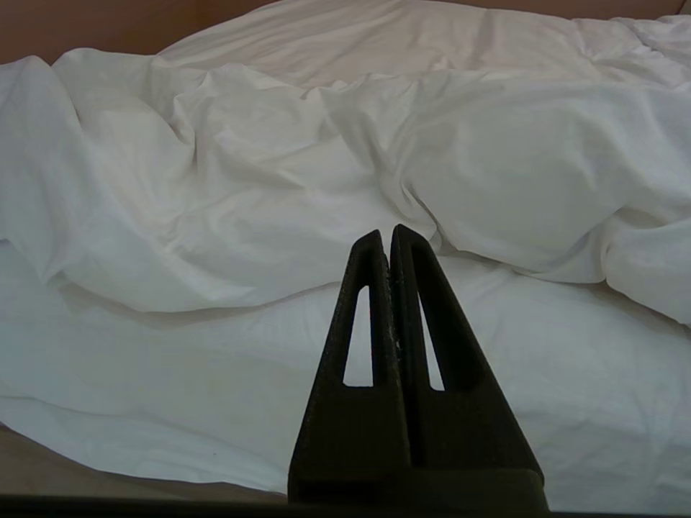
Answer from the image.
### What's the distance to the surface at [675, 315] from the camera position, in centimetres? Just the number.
45.3

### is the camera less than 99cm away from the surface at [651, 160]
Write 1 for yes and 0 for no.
1

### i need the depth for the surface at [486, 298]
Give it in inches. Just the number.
19.9

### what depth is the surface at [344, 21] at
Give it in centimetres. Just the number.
131.7

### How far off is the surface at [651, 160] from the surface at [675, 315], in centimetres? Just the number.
15.2

